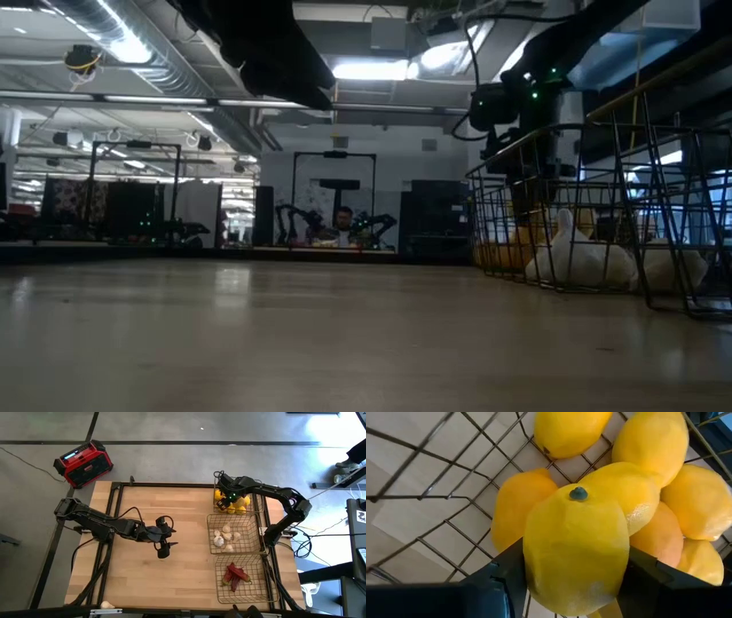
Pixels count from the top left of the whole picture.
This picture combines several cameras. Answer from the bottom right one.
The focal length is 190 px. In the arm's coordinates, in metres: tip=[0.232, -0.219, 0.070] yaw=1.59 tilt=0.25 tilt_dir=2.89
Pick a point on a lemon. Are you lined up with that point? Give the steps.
Lemon: at (576, 549)
Going straight down, the gripper lands at: (566, 546)
Error right in the image ≈ -0.002 m
Error up in the image ≈ 0.009 m
Image right, in the arm's axes = (cos(yaw), sin(yaw)) = (cos(1.59), sin(1.59)) = (-0.019, 1.000)
Image up, in the arm's axes = (-sin(yaw), cos(yaw)) = (-1.000, -0.019)
Move = error right × image right + error up × image up = -0.002 × (-0.019, 1.000) + 0.009 × (-1.000, -0.019) = (-0.009, -0.002) m
Goal = tip + move = (0.232, -0.219) + (-0.009, -0.002) = (0.223, -0.221) m
Length of the move = √((-0.009)² + (-0.002)²) = 0.009 m
Lined up (within 0.02 m)? 0.009 < 0.02, so yes
